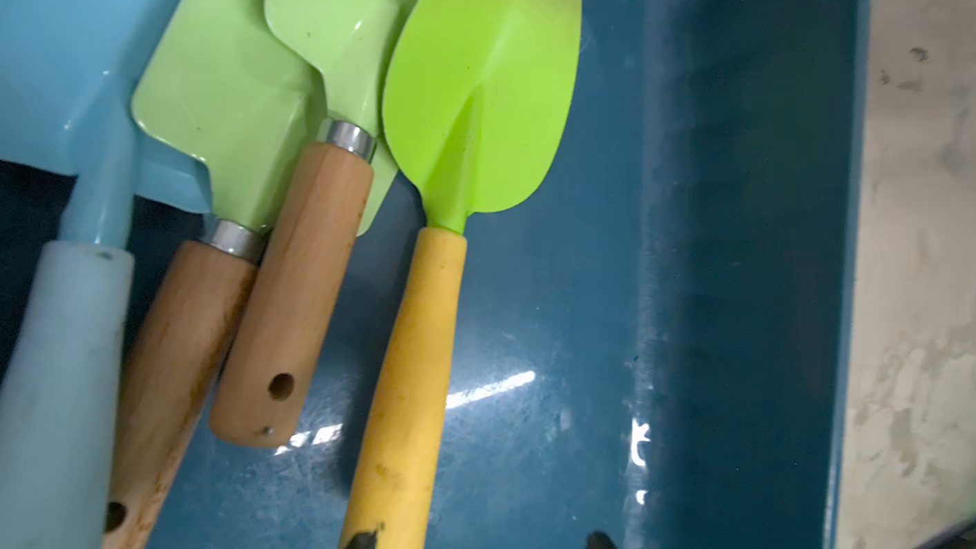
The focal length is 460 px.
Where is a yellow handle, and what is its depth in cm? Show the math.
Location: (405, 427)
Edge pixels: (372, 404), (443, 415)
Apparent size = sqrt((443 - 372)^2 + (415 - 404)^2) = 72 px
Real size: about 2.2 cm
Distance from the camera = focal length * real size / apparent size = 460 * 2.2 / 72 = 14.1 cm
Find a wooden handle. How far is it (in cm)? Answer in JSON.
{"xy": [294, 297], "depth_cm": 12.6}
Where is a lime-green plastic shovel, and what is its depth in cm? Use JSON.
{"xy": [483, 70], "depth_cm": 15.2}
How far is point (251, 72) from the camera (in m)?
0.125
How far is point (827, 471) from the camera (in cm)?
15.9
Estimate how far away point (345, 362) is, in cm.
16.1
